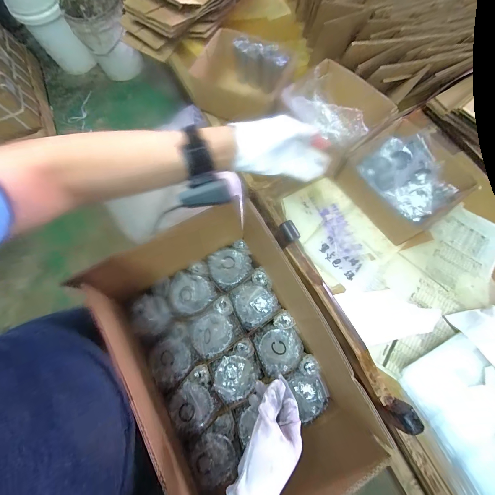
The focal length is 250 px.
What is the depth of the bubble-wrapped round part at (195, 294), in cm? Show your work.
Opposite edges: (168, 294), (216, 294)
True size ≈ 11.5 cm
Size in the image = 216 - 168 = 48 px
Distance = focal length · true size / size in the image = 250 · 11.5 / 48 = 59.9 cm
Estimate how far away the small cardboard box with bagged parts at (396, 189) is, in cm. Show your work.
Opposite edges: (360, 210), (448, 140)
True size ≈ 22.4 cm
Size in the image = √((448 - 360)² + (210 - 140)²) = 112 px
Distance = focal length · true size / size in the image = 250 · 22.4 / 112 = 50.0 cm
